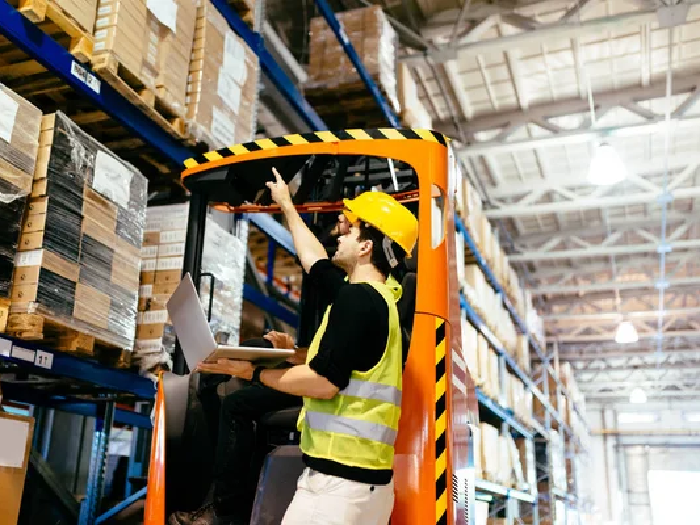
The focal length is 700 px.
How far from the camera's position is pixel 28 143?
3208 mm

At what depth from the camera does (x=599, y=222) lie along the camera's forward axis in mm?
14627

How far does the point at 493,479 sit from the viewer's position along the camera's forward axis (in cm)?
869

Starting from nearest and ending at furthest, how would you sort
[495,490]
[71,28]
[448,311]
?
[448,311], [71,28], [495,490]

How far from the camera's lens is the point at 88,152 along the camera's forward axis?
3.60m

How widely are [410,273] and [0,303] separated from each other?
5.94 ft

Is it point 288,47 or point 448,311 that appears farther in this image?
point 288,47

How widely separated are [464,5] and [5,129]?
6.79 meters

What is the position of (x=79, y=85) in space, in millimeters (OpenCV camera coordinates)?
(-1405, -917, 3589)

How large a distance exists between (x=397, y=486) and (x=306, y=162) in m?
1.50

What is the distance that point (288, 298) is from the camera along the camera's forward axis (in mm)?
9155

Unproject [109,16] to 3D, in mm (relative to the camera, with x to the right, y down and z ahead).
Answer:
(-1292, -1324, 3721)

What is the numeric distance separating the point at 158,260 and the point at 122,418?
2382 millimetres

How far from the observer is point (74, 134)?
349 cm

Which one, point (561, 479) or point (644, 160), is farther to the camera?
point (561, 479)

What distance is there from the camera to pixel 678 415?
1088 inches

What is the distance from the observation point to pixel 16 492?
325 centimetres

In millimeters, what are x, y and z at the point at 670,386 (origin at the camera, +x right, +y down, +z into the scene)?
(12599, 4882, 27743)

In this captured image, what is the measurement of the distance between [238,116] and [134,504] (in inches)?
108

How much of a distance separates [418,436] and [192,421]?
97cm

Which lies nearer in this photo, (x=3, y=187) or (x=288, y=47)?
(x=3, y=187)

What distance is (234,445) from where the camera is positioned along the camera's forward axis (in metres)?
2.74

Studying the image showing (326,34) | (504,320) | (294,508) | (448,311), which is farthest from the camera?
(504,320)
